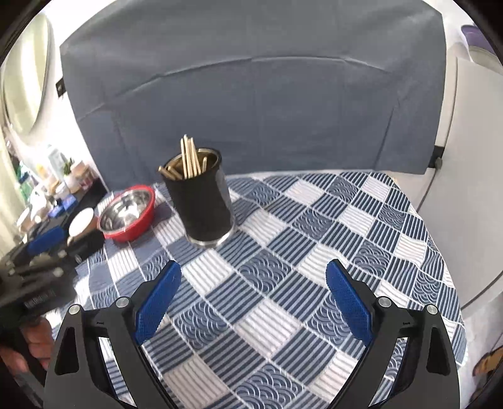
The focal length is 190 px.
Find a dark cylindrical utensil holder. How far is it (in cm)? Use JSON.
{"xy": [201, 199], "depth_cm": 30.0}
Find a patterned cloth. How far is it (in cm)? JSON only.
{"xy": [252, 330], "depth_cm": 24.9}
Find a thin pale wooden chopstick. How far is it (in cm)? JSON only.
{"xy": [182, 145], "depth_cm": 33.1}
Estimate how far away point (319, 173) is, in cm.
50.2
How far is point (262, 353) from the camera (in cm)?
22.0
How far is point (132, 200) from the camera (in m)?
0.447
